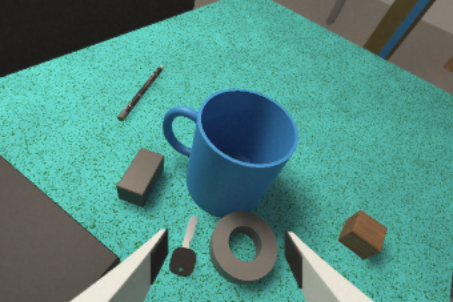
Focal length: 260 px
How far should I advance the hand so its fingertips are level with the block at 140,177 in millimetres?
Answer:
Roughly 111 mm
Estimate how much forward motion is left before the fingertips come level with the roll of tape at 259,238. Answer in millimetres.
Answer:
Roughly 110 mm
lateral/vertical alignment correction for the mug at 240,137
Answer in millimetres.
Answer:
16 mm to the right; 55 mm up
to reach the key at 184,253 do the jaws go right? Yes or no?
Answer:
No
wrist camera vertical offset from the gripper axis to the block at 140,177
Answer in millimetres.
Answer:
16 mm up
With depth held fixed, what translation aligns the gripper with the pencil at 139,95 in millimetres?
Answer:
119 mm to the left; 111 mm up
Distance of the point at 84,125 from the gripper fingertips in millimetres?
Answer:
Roughly 249 mm
How far is the cube at 363,234 from the end of the gripper fingers in millimetres?
Answer:
Roughly 187 mm
